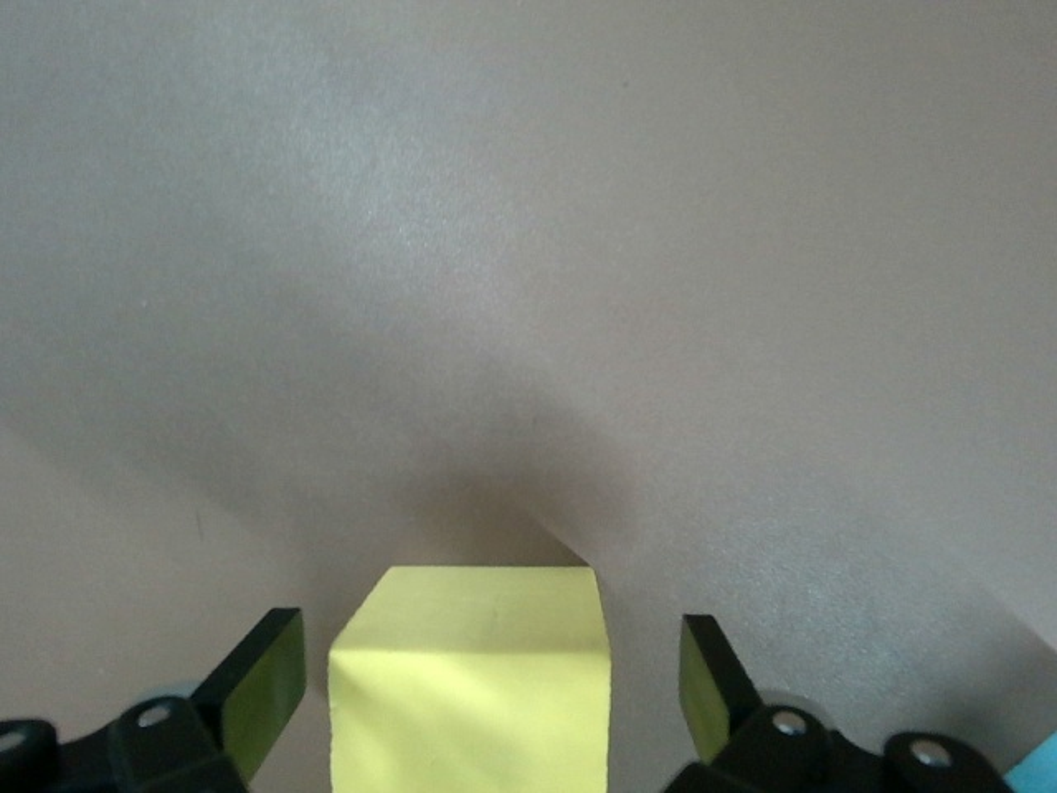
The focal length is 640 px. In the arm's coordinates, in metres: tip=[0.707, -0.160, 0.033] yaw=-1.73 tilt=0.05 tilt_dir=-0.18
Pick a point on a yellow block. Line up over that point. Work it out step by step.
Yellow block: pixel (471, 669)
Going straight down, the gripper lands at: (493, 645)
Offset right in the image ≈ -0.003 m
Offset up in the image ≈ 0.005 m (measured parallel to the ground, though from here the point appears below the landing spot)
Image right, in the arm's axes = (cos(yaw), sin(yaw)) = (cos(-1.73), sin(-1.73)) = (-0.159, -0.987)
Image up, in the arm's axes = (-sin(yaw), cos(yaw)) = (0.987, -0.159)
Move = offset right * image right + offset up * image up = -0.003 * (-0.159, -0.987) + 0.005 * (0.987, -0.159) = (0.005, 0.002) m
Goal = tip + move = (0.707, -0.160) + (0.005, 0.002) = (0.712, -0.158) m
Distance to move = sqrt(0.005^2 + 0.002^2) = 0.005 m
Lined up before moving (within 0.02 m)? 0.005 < 0.02, so yes
